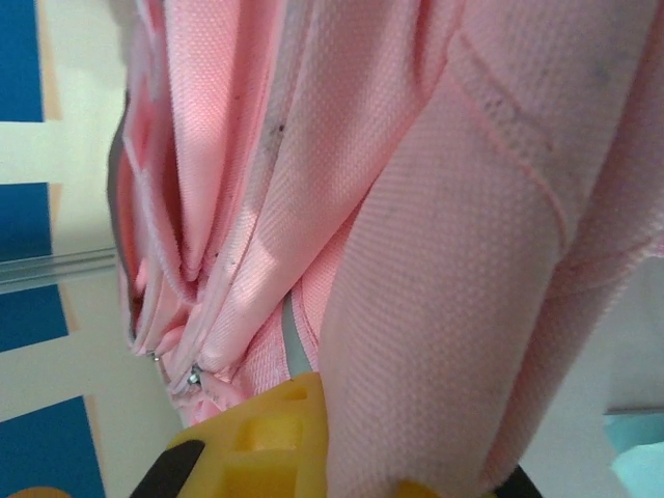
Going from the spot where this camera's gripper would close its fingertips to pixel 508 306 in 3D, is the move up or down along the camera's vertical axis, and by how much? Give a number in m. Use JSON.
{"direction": "up", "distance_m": 0.026}

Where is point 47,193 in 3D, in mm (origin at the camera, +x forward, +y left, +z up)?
(552, 387, 76)

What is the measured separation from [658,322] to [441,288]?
13.0 centimetres

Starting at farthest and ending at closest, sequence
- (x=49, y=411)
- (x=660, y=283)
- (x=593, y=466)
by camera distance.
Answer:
(x=49, y=411)
(x=593, y=466)
(x=660, y=283)

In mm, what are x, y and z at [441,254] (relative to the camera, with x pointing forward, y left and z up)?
(52, -14, -1)

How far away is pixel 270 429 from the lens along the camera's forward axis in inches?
2.79

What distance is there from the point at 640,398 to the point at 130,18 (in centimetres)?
43.7

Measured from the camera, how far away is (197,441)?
0.206ft

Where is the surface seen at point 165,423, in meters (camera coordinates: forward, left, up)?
(0.740, 0.301, -0.320)

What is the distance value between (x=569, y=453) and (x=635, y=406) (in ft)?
0.126

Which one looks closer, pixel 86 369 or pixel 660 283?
pixel 660 283

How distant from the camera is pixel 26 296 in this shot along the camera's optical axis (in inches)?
27.92

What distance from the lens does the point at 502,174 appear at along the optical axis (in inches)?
1.97

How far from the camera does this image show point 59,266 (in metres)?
0.738

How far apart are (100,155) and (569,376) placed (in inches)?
21.77

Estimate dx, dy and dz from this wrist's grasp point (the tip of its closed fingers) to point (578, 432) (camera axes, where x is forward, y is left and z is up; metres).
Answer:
(0.070, -0.100, -0.041)

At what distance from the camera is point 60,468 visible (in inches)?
25.31

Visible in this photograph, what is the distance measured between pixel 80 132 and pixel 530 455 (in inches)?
20.66

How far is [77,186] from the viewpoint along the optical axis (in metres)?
0.562

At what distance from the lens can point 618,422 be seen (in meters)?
0.151

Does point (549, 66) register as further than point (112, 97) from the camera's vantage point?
No

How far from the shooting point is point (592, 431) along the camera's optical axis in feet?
0.524

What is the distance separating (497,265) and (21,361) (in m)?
0.839

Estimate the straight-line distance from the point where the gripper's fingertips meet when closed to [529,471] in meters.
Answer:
0.145

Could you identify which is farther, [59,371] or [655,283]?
[59,371]

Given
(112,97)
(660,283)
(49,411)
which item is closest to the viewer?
(660,283)

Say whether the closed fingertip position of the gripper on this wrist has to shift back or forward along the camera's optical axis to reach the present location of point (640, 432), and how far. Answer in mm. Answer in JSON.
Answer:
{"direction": "forward", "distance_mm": 51}
